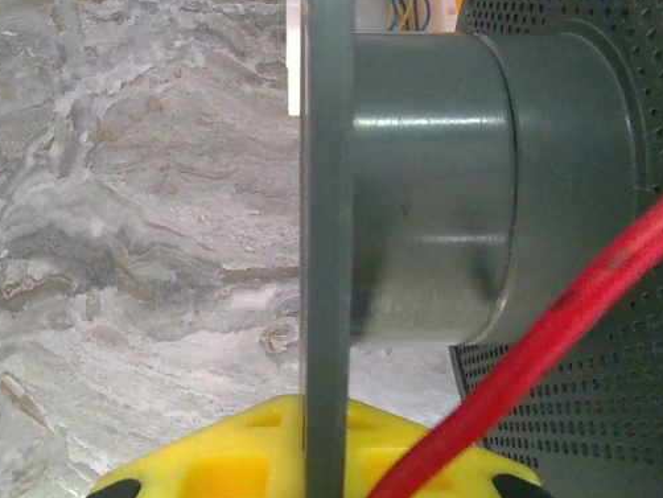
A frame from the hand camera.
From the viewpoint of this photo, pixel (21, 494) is 0.37 metres away.
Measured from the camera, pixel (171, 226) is 0.41 metres away.
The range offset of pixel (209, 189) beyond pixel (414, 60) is 0.31 metres.
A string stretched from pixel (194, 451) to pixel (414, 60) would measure 0.08 metres.
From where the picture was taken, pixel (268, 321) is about 0.40 metres away.
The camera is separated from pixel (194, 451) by 0.07 metres.
